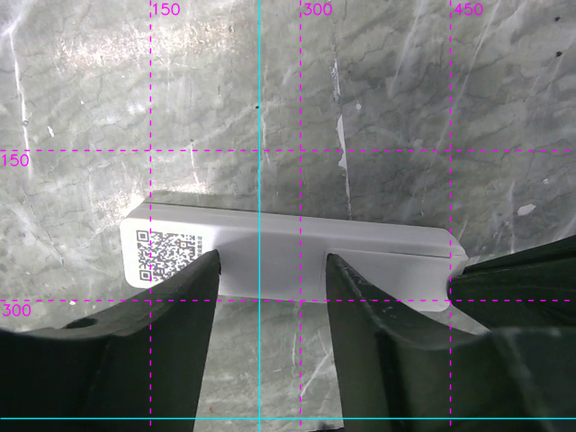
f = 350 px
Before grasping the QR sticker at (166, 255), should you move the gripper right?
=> no
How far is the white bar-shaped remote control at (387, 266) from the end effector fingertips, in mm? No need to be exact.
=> about 50 mm
